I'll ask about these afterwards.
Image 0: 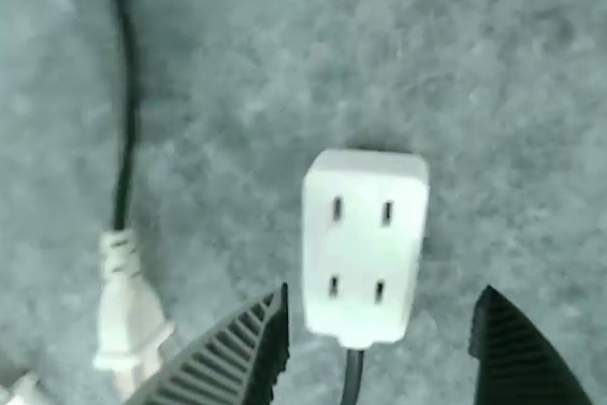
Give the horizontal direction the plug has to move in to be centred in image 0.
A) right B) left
A)
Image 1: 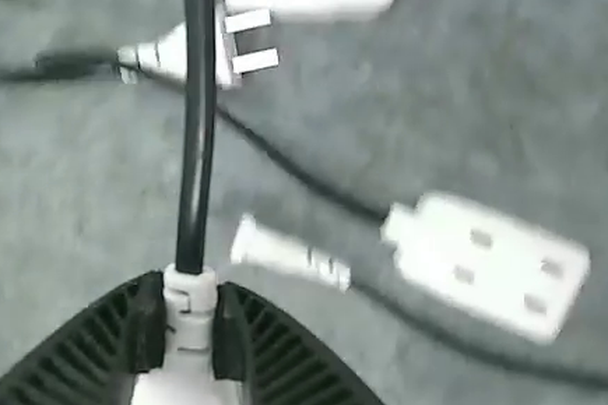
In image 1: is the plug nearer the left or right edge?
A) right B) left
B)
